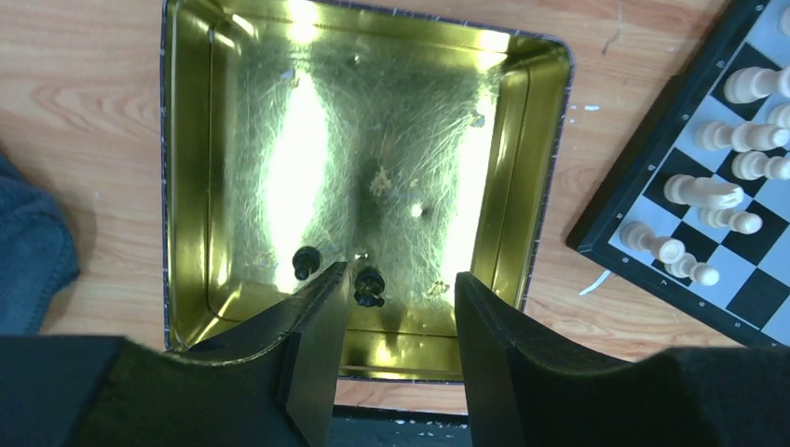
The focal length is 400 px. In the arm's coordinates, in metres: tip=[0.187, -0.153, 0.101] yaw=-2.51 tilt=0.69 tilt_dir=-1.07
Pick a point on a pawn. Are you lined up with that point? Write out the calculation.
Pawn: pixel (665, 247)
Going straight down, the gripper lands at: (387, 230)
Gap right in the picture ≈ 0.140 m
Gap up in the picture ≈ -0.001 m
Picture right, in the arm's axes = (cos(yaw), sin(yaw)) = (cos(-2.51), sin(-2.51)) = (-0.807, -0.590)
Picture up, in the arm's axes = (-sin(yaw), cos(yaw)) = (0.590, -0.807)
Move = gap right * picture right + gap up * picture up = 0.140 * (-0.807, -0.590) + (-0.001) * (0.590, -0.807) = (-0.114, -0.082) m
Target = tip + move = (0.187, -0.153) + (-0.114, -0.082) = (0.073, -0.235) m
Distance to move = sqrt((-0.114)^2 + (-0.082)^2) = 0.140 m
Lined up (within 0.02 m)? 0.140 >= 0.02, so no
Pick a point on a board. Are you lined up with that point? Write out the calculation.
Board: pixel (742, 306)
Going straight down, the gripper lands at: (387, 230)
Gap right in the picture ≈ 0.226 m
Gap up in the picture ≈ -0.049 m
Picture right, in the arm's axes = (cos(yaw), sin(yaw)) = (cos(-2.51), sin(-2.51)) = (-0.807, -0.590)
Picture up, in the arm's axes = (-sin(yaw), cos(yaw)) = (0.590, -0.807)
Move = gap right * picture right + gap up * picture up = 0.226 * (-0.807, -0.590) + (-0.049) * (0.590, -0.807) = (-0.211, -0.094) m
Target = tip + move = (0.187, -0.153) + (-0.211, -0.094) = (-0.024, -0.247) m
Distance to move = sqrt((-0.211)^2 + (-0.094)^2) = 0.231 m
Lined up (within 0.02 m)? 0.231 >= 0.02, so no
